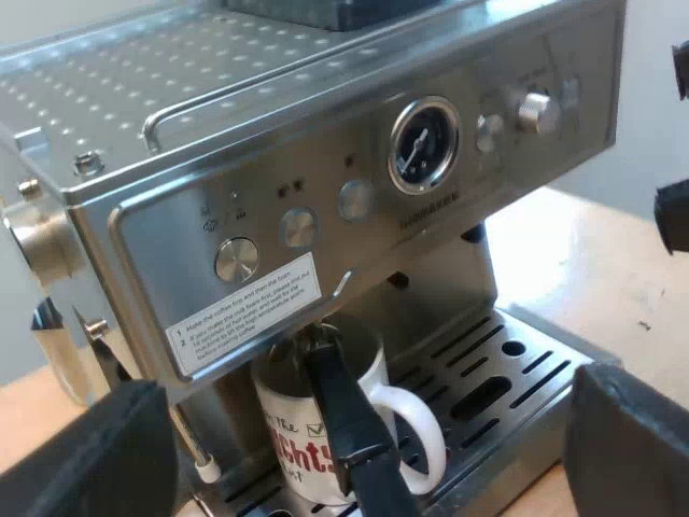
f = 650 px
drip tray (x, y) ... [506, 361]
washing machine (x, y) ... not found
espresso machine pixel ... [323, 162]
